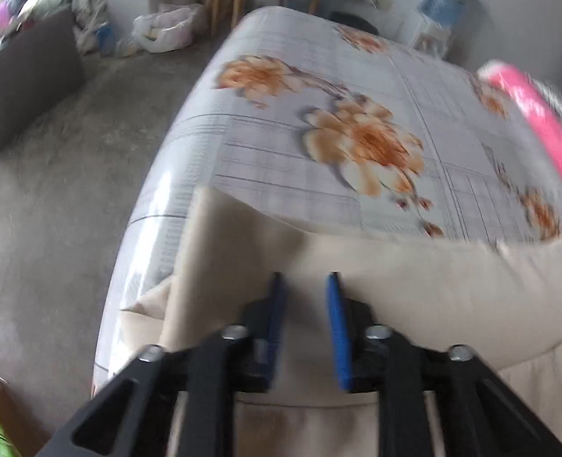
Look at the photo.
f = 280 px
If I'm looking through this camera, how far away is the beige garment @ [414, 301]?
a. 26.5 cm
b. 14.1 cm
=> b
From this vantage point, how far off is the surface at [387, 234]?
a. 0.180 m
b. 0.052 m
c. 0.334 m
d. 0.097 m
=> a
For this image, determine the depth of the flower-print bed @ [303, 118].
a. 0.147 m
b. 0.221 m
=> b
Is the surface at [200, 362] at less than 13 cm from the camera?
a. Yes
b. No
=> a
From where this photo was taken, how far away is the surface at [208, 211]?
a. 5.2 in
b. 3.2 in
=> a
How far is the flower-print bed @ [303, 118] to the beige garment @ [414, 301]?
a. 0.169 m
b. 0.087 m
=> a
